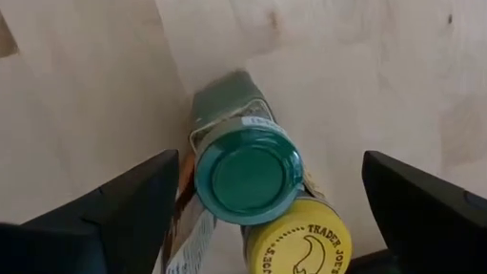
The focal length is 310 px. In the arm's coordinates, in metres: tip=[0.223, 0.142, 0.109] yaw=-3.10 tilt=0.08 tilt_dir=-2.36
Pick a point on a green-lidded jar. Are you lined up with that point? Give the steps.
Green-lidded jar: pixel (248, 172)
Going straight down, the gripper lands at: (268, 147)
Error right in the image ≈ -0.007 m
Error up in the image ≈ -0.011 m
Image right, in the arm's axes = (cos(yaw), sin(yaw)) = (cos(-3.10), sin(-3.10)) = (-0.999, -0.042)
Image up, in the arm's axes = (-sin(yaw), cos(yaw)) = (0.042, -0.999)
Move = error right × image right + error up × image up = -0.007 × (-0.999, -0.042) + (-0.011) × (0.042, -0.999) = (0.007, 0.011) m
New position = tip + move = (0.223, 0.142) + (0.007, 0.011) = (0.230, 0.153) m
Distance to move = √(0.007² + 0.011²) = 0.013 m
Lined up (within 0.02 m)? 0.013 < 0.02, so yes
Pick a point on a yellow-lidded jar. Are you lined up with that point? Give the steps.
Yellow-lidded jar: pixel (297, 241)
Going straight down, the gripper lands at: (268, 147)
Error right in the image ≈ 0.014 m
Error up in the image ≈ -0.045 m
Image right, in the arm's axes = (cos(yaw), sin(yaw)) = (cos(-3.10), sin(-3.10)) = (-0.999, -0.042)
Image up, in the arm's axes = (-sin(yaw), cos(yaw)) = (0.042, -0.999)
Move = error right × image right + error up × image up = 0.014 × (-0.999, -0.042) + (-0.045) × (0.042, -0.999) = (-0.016, 0.044) m
New position = tip + move = (0.223, 0.142) + (-0.016, 0.044) = (0.207, 0.186) m
Distance to move = √((-0.016)² + 0.044²) = 0.047 m
Lined up (within 0.02 m)? 0.047 ≥ 0.02, so no
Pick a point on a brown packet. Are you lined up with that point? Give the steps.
Brown packet: pixel (185, 221)
Going straight down, the gripper lands at: (268, 147)
Error right in the image ≈ -0.036 m
Error up in the image ≈ -0.046 m
Image right, in the arm's axes = (cos(yaw), sin(yaw)) = (cos(-3.10), sin(-3.10)) = (-0.999, -0.042)
Image up, in the arm's axes = (-sin(yaw), cos(yaw)) = (0.042, -0.999)
Move = error right × image right + error up × image up = -0.036 × (-0.999, -0.042) + (-0.046) × (0.042, -0.999) = (0.034, 0.047) m
New position = tip + move = (0.223, 0.142) + (0.034, 0.047) = (0.257, 0.189) m
Distance to move = √(0.034² + 0.047²) = 0.058 m
Lined up (within 0.02 m)? 0.058 ≥ 0.02, so no
